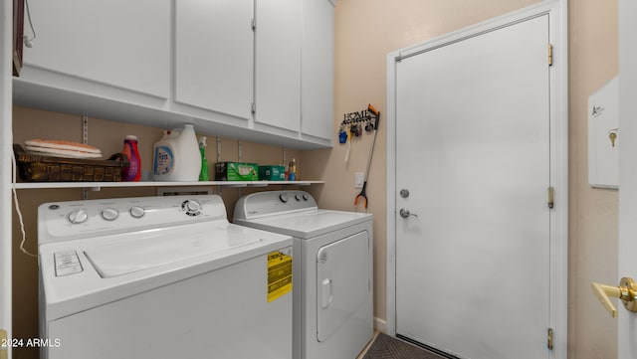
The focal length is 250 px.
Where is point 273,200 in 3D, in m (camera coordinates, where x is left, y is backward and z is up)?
(0.36, -1.97, -0.16)

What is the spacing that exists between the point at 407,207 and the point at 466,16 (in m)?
1.41

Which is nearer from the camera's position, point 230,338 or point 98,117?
point 230,338

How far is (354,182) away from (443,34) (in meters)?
1.30

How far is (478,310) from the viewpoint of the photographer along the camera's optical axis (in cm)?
167

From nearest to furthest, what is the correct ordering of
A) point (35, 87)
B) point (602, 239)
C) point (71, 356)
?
point (71, 356) < point (35, 87) < point (602, 239)

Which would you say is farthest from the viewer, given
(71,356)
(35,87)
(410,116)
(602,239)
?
(410,116)

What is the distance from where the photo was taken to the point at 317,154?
247cm

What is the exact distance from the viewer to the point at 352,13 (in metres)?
2.26

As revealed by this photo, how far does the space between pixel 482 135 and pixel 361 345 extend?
1.70 metres

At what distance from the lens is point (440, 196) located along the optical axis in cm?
181

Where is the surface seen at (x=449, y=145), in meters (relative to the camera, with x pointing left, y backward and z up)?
(-0.93, -1.78, 0.24)

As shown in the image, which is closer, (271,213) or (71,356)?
(71,356)

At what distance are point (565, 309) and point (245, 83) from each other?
2.26m

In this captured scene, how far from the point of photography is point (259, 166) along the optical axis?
2.05 metres

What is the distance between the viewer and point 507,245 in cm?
158

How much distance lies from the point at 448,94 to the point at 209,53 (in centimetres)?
157

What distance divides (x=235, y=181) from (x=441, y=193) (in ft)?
4.77

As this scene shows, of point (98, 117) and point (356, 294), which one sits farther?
point (356, 294)

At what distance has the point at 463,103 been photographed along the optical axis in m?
1.72

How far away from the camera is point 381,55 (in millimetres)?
2098

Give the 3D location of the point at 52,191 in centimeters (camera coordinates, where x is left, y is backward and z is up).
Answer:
(129, -121, -6)

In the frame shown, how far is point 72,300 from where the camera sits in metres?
0.62
